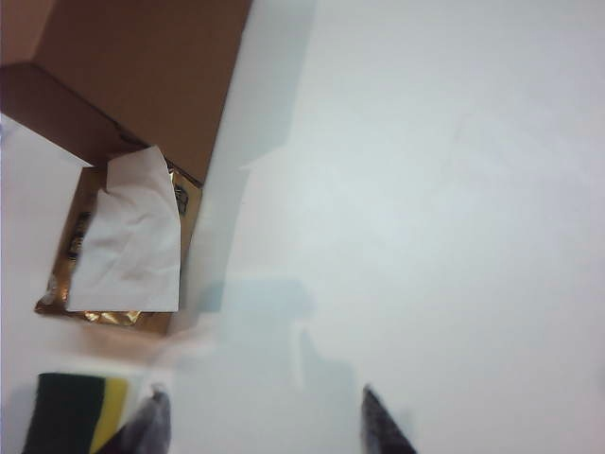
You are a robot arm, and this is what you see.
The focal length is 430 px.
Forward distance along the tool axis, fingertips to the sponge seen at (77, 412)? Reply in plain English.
0.146m in the pointing direction.
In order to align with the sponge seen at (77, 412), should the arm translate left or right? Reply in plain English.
For the sponge seen at (77, 412), it's left.
